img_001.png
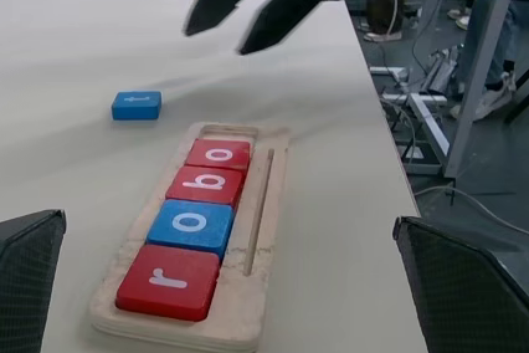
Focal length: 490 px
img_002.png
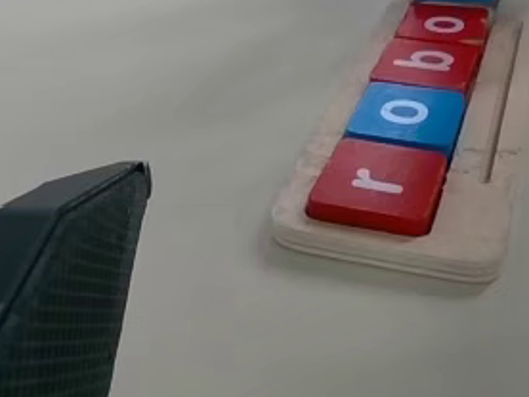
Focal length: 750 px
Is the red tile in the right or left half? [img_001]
Left.
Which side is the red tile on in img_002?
Right.
